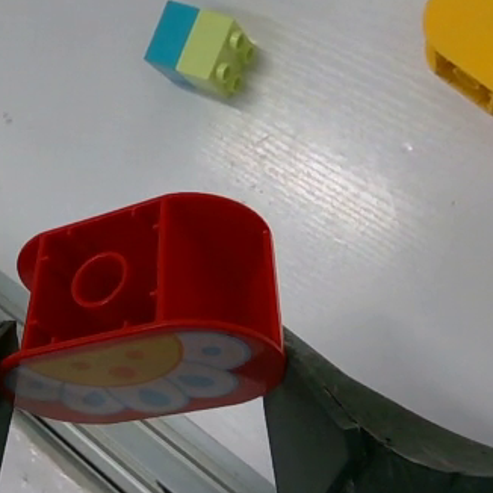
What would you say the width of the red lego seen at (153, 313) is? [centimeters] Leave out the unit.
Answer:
5.1
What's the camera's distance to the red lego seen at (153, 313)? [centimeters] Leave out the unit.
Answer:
11.5
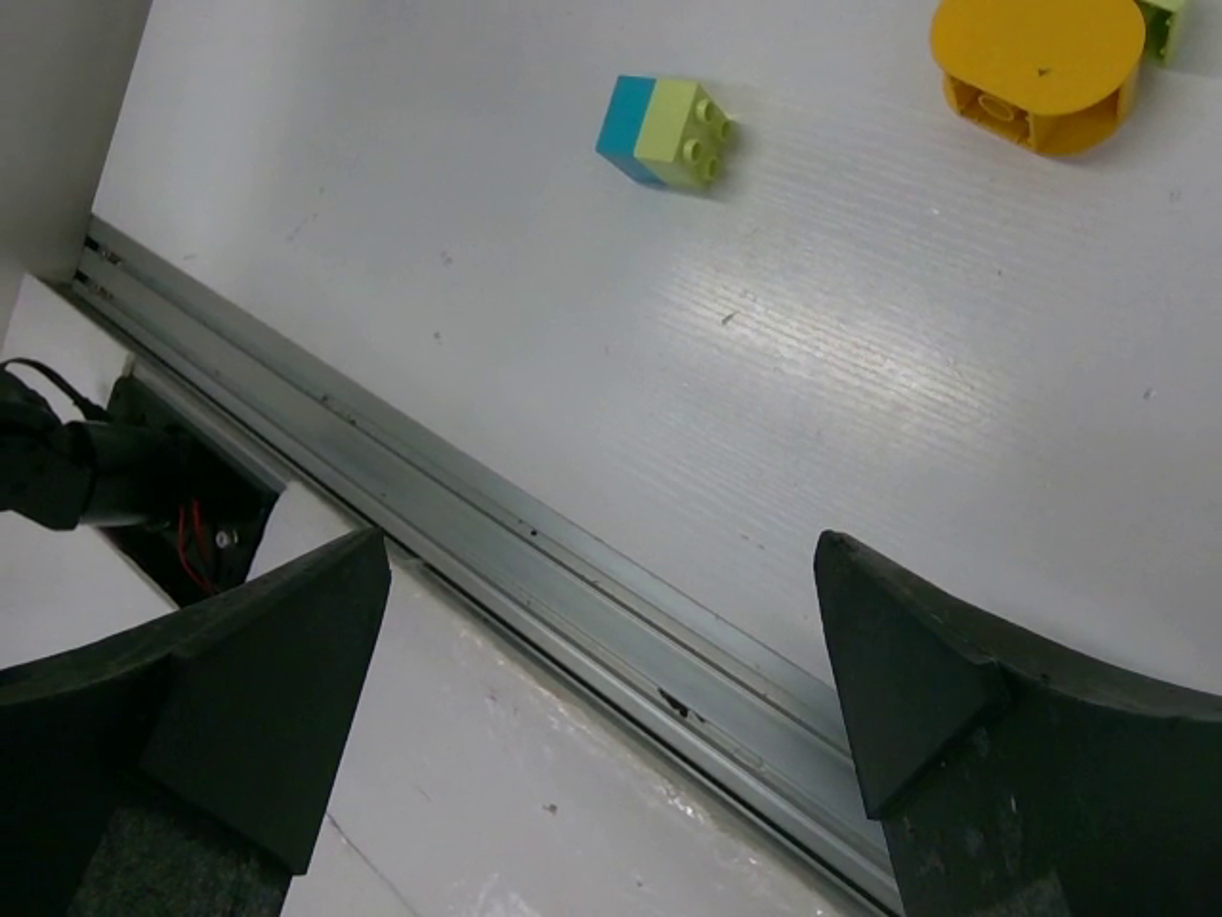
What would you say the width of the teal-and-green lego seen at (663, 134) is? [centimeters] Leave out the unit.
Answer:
5.0
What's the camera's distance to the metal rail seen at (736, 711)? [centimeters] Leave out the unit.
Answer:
29.4
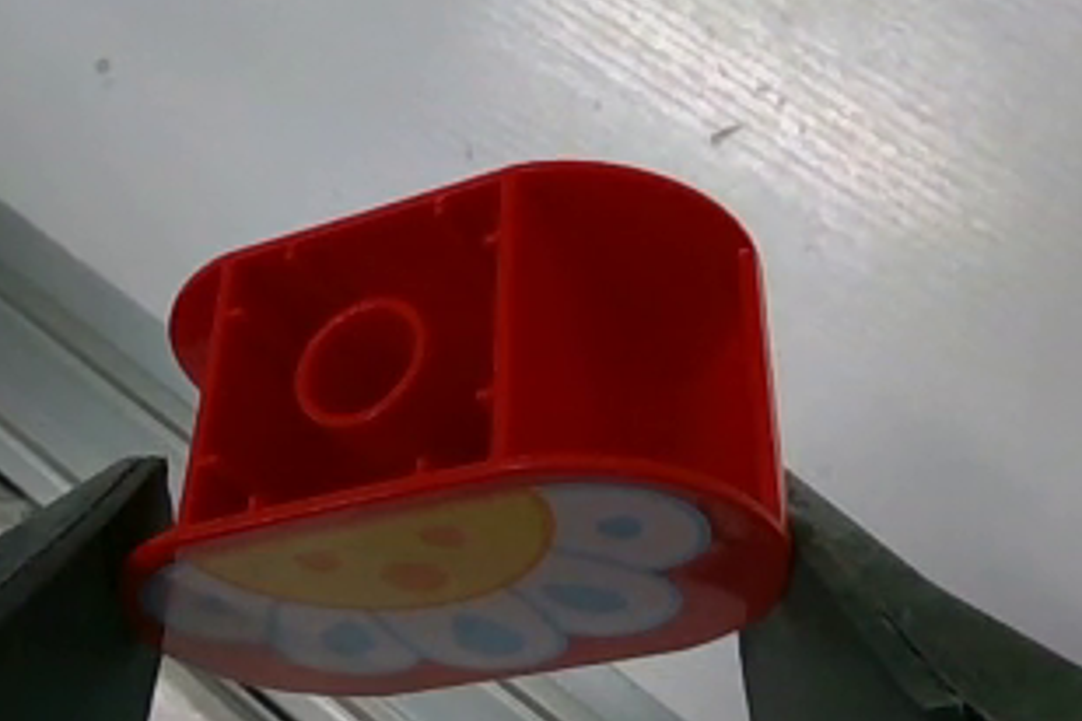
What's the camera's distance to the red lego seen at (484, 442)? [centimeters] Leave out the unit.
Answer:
11.4
